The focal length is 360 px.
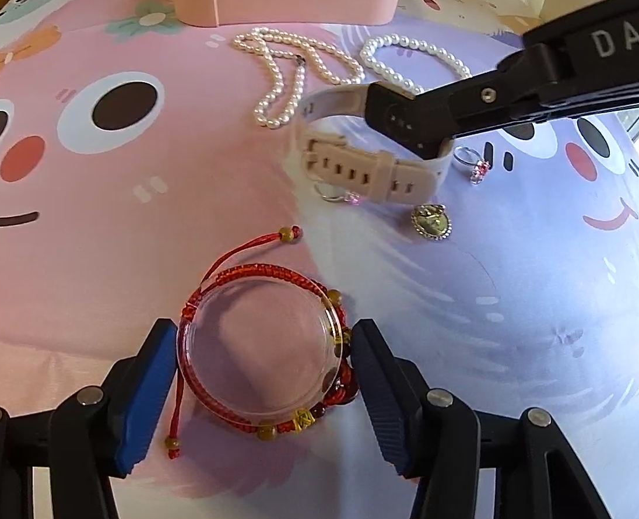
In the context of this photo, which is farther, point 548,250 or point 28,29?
point 28,29

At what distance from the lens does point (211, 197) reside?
0.494 ft

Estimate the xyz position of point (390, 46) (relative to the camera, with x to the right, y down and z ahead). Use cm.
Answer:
(5.5, -14.5, 21.5)

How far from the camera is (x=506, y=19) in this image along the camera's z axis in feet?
0.918

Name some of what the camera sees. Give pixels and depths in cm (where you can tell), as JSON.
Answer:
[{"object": "red cord bracelet", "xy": [250, 279]}, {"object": "cartoon cloth", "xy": [28, 249], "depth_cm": 12.7}, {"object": "clear bangle", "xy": [262, 349]}]

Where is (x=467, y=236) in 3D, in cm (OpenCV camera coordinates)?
(7.1, -1.0, 16.0)

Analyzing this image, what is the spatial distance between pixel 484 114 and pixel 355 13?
164 mm

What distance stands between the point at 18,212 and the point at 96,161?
0.051m

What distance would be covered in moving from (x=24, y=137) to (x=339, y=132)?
0.610 ft

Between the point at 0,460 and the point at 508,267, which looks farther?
the point at 508,267

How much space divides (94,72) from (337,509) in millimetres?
273

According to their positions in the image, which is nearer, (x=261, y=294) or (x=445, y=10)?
(x=261, y=294)

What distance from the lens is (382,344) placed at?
99mm

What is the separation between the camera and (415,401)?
2.97 inches

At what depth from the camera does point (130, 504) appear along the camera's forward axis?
0.098 metres

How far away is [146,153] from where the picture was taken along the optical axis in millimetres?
156

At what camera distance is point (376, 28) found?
8.78 inches

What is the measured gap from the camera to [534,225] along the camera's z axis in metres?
0.170
